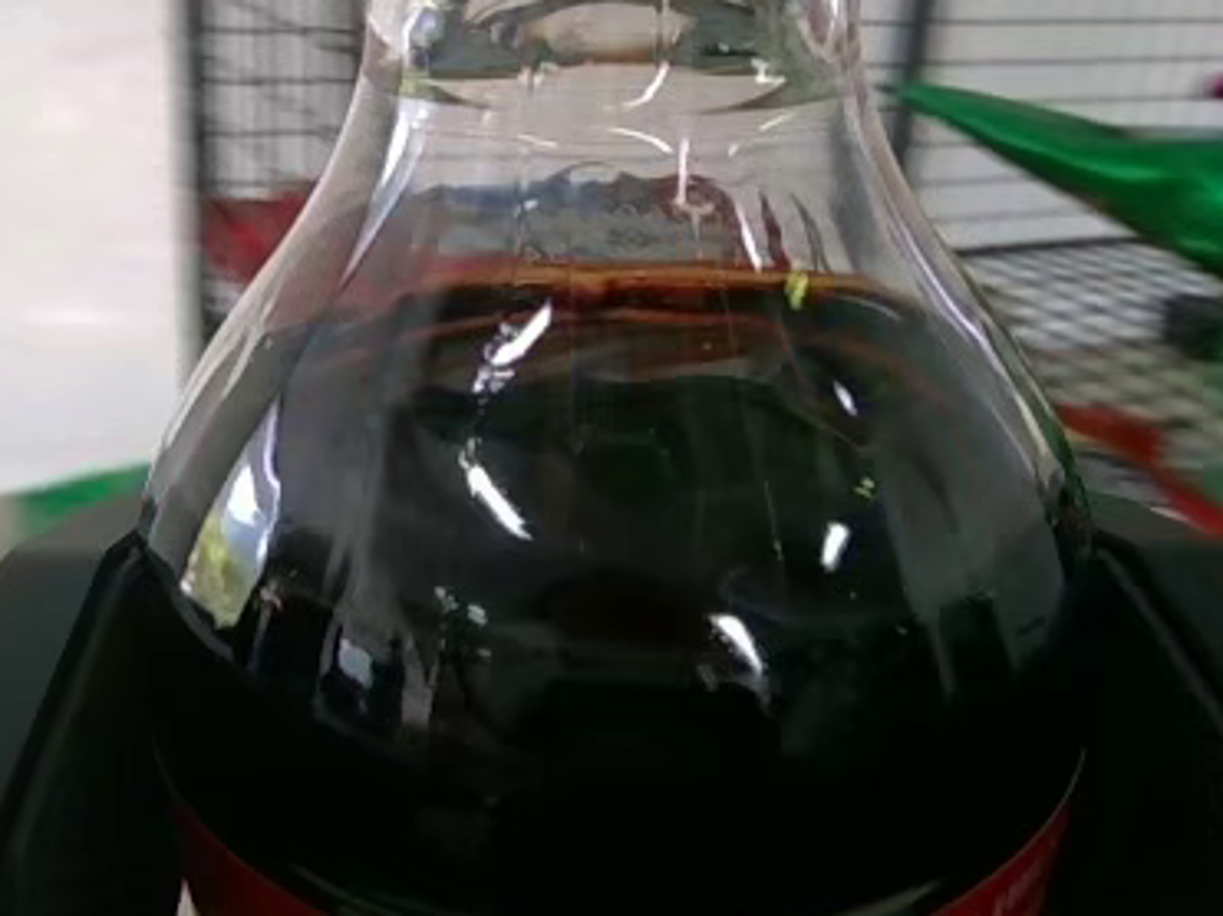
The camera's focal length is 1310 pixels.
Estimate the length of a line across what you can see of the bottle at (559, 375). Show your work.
True span ~ 5.0 cm
Edge pixels: (196, 375), (1026, 375)
Span in pixels = 1026 - 196 = 830 px
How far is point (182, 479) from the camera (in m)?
0.08
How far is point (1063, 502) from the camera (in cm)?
7.5
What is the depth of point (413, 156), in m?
0.07
